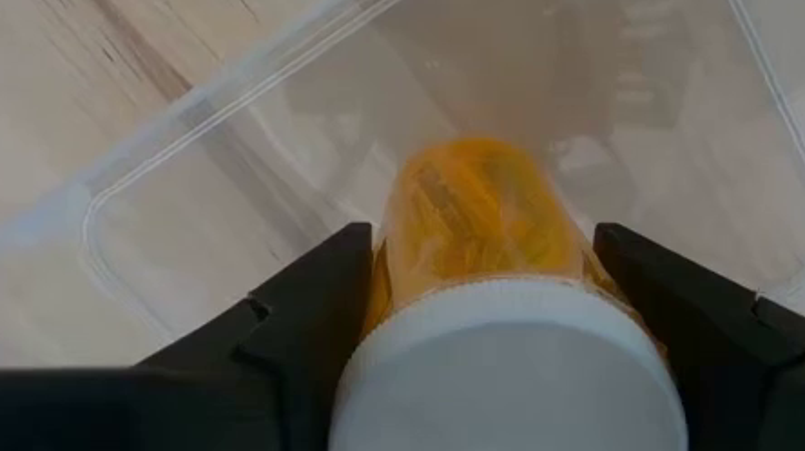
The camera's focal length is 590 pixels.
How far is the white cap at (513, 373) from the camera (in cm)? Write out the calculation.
Real size ≈ 3.9 cm
Endpoints: (343, 373), (668, 373)
Size in the image = 668 − 343 = 325 px
Distance = focal length × real size / size in the image = 590 × 3.9 / 325 = 7.1 cm
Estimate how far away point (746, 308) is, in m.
0.071
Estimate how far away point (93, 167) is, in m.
0.151
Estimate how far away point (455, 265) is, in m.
0.080
